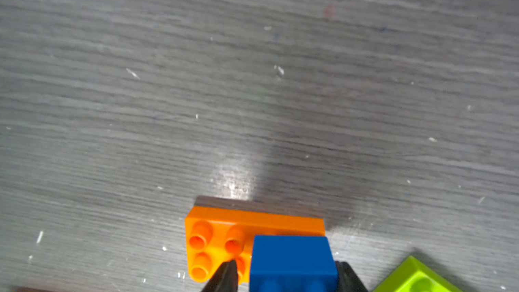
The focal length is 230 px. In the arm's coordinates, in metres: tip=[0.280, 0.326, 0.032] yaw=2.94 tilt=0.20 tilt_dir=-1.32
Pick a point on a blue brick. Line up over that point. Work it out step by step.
Blue brick: pixel (292, 286)
Going straight down, the gripper lands at: (293, 272)
Offset right in the picture ≈ 0.001 m
Offset up in the picture ≈ 0.004 m
Picture right, in the arm's axes = (cos(yaw), sin(yaw)) = (cos(2.94), sin(2.94)) = (-0.980, 0.200)
Picture up, in the arm's axes = (-sin(yaw), cos(yaw)) = (-0.200, -0.980)
Move = offset right × picture right + offset up × picture up = 0.001 × (-0.980, 0.200) + 0.004 × (-0.200, -0.980) = (-0.002, -0.004) m
New position = tip + move = (0.280, 0.326) + (-0.002, -0.004) = (0.278, 0.322) m
Distance to move = √((-0.002)² + (-0.004)²) = 0.004 m
Lined up before moving (within 0.02 m)? 0.004 < 0.02, so yes
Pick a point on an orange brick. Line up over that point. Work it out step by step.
Orange brick: pixel (220, 231)
Going straight down, the gripper lands at: (293, 272)
Offset right in the picture ≈ -0.034 m
Offset up in the picture ≈ 0.009 m
Picture right, in the arm's axes = (cos(yaw), sin(yaw)) = (cos(2.94), sin(2.94)) = (-0.980, 0.200)
Picture up, in the arm's axes = (-sin(yaw), cos(yaw)) = (-0.200, -0.980)
Move = offset right × picture right + offset up × picture up = -0.034 × (-0.980, 0.200) + 0.009 × (-0.200, -0.980) = (0.032, -0.016) m
New position = tip + move = (0.280, 0.326) + (0.032, -0.016) = (0.312, 0.310) m
Distance to move = √(0.032² + (-0.016)²) = 0.036 m
Lined up before moving (within 0.02 m)? 0.036 ≥ 0.02, so no
